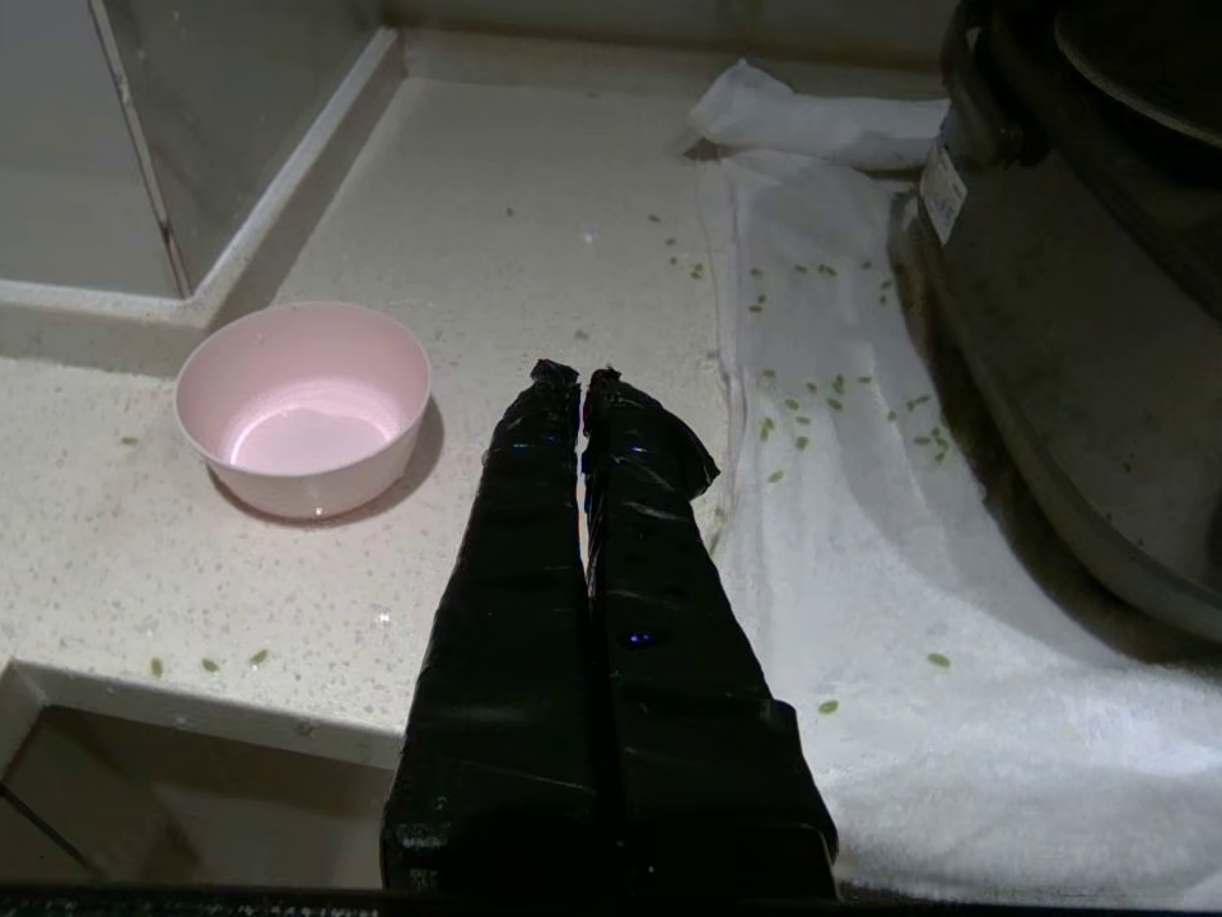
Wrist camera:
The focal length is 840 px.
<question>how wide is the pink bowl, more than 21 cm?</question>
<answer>No</answer>
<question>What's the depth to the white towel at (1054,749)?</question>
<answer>About 31.8 cm</answer>
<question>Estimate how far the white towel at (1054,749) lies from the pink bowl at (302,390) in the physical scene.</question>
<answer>About 36.9 cm</answer>
